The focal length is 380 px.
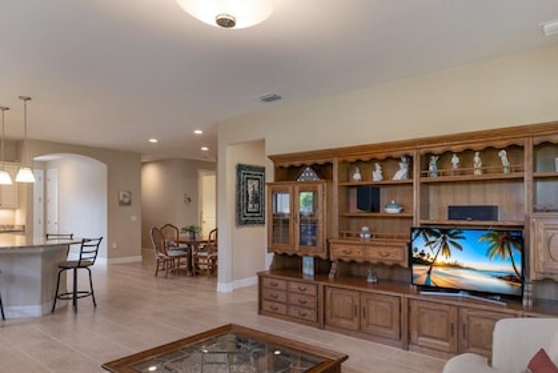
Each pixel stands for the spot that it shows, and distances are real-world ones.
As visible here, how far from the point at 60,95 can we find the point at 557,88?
18.4ft

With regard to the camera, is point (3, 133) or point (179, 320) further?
point (3, 133)

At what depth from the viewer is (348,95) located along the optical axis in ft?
15.6

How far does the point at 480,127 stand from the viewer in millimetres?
3633

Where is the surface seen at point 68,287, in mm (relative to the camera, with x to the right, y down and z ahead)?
(-3428, 1675, 6749)

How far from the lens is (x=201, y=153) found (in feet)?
34.5

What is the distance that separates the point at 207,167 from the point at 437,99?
8.93 meters

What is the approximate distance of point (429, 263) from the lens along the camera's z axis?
3635 millimetres

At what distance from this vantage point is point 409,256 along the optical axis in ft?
12.5

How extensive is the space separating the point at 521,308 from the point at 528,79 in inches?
81.5

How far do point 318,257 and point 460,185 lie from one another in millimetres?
1889

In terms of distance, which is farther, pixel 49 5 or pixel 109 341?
pixel 109 341

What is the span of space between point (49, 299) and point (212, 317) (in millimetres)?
2189

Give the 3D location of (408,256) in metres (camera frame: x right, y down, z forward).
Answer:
(1.34, 0.72, 3.81)

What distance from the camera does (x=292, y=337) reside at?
4012mm

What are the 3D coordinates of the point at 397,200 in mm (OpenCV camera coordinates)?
(1354, 160, 4220)

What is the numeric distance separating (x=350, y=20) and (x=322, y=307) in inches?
116

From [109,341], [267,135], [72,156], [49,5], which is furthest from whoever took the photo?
[72,156]

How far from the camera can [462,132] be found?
11.9 feet

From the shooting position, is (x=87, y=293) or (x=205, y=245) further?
(x=205, y=245)

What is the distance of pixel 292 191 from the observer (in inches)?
190

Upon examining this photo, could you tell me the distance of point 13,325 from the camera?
4.75m

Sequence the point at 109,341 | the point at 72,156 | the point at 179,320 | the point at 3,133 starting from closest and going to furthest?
the point at 109,341, the point at 179,320, the point at 3,133, the point at 72,156
